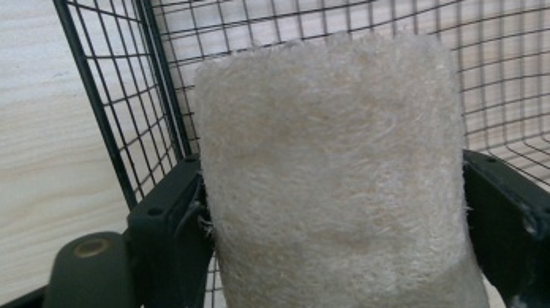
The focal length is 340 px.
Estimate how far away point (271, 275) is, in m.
0.071
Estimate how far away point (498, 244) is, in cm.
7.6
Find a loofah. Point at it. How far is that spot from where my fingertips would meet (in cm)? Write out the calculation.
Where the fingertips would meet: at (332, 173), depth ≈ 11.4 cm
Loofah: at (329, 128), depth ≈ 6.6 cm
Ahead = object depth − fingertip depth = 6.6 − 11.4 = -4.8 cm
Right of the fingertips ≈ -0.5 cm
Down from the fingertips ≈ -1.2 cm
Distance = √(ahead² + right² + down²) = √((-4.8)² + (-0.5)² + (-1.2)²) = 5.0 cm
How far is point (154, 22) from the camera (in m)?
0.161
